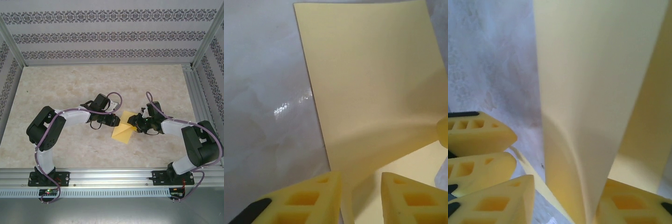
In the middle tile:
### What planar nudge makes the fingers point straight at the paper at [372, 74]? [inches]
Right: 0.3 inches / up: 1.5 inches.

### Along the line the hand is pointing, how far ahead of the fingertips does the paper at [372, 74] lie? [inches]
Roughly 2.6 inches.

